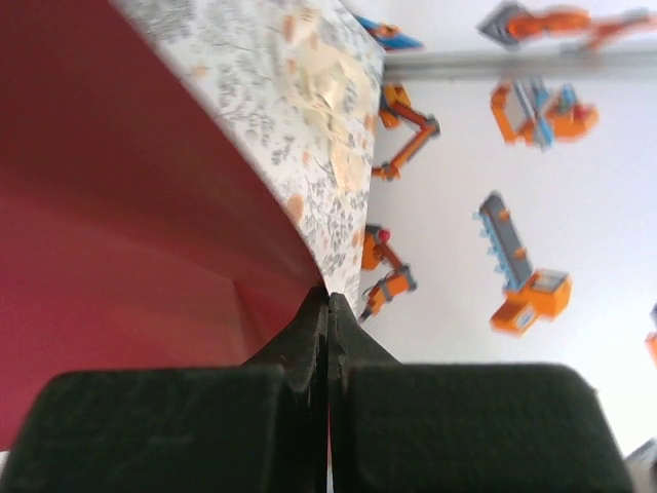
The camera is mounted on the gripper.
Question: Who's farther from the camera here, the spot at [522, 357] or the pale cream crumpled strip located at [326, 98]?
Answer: spot at [522, 357]

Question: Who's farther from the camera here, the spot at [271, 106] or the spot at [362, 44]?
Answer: spot at [362, 44]

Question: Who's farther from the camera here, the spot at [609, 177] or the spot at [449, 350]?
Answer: spot at [449, 350]

